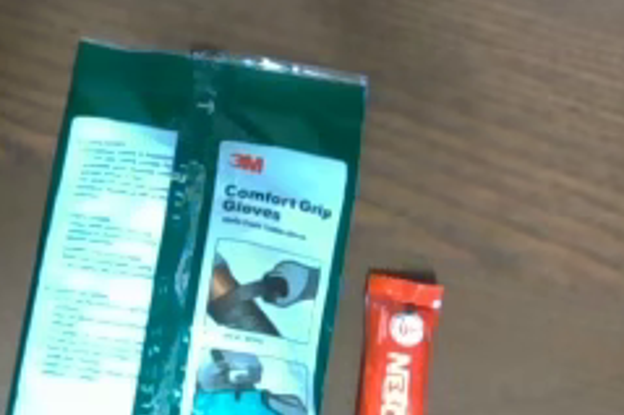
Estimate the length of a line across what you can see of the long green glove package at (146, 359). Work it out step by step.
Physical size ≈ 12.9 cm
Edge pixels: (22, 345), (320, 379)
Apparent size = √((320 - 22)² + (379 - 345)²) = 300 px
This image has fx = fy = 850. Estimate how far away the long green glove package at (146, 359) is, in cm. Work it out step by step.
Distance from the camera = focal length × physical size / apparent size = 850 × 12.9 / 300 = 36.5 cm
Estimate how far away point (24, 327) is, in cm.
36.7
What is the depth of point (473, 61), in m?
0.418
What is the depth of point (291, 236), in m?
0.380
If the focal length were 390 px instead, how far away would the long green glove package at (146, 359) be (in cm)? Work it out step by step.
Distance from the camera = focal length × physical size / apparent size = 390 × 12.9 / 300 = 16.8 cm
